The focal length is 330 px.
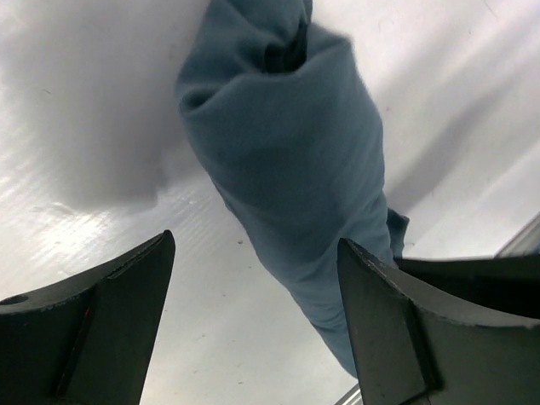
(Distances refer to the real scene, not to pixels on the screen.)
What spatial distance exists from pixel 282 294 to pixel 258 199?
0.430ft

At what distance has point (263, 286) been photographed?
0.757 ft

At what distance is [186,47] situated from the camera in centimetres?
14.0

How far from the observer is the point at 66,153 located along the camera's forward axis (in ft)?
0.449

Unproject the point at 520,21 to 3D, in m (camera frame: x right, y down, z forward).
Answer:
(0.171, -0.123, 0.227)

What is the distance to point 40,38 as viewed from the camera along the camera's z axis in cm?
11.7

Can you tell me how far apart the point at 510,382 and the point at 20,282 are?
7.26 inches

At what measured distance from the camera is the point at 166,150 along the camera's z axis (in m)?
0.156

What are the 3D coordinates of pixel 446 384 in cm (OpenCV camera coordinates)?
(3.3, 3.4, 6.1)

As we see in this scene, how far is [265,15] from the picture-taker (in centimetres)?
13.2

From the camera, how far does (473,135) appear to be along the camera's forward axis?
262mm

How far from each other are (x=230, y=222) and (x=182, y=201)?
1.29 inches

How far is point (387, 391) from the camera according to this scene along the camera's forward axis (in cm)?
8.7

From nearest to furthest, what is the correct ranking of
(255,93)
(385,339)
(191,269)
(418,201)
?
(385,339) < (255,93) < (191,269) < (418,201)

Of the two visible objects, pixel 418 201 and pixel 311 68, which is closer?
pixel 311 68

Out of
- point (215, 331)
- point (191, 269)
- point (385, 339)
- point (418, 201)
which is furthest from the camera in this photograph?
point (418, 201)

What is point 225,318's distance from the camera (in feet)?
0.749

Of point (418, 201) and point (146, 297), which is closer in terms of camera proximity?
point (146, 297)

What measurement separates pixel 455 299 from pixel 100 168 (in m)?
0.142

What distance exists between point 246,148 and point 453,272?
0.139m

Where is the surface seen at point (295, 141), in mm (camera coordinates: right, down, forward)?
(10, -22, 124)

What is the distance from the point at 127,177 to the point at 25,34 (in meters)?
0.064

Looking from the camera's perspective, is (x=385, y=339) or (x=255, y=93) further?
(x=255, y=93)
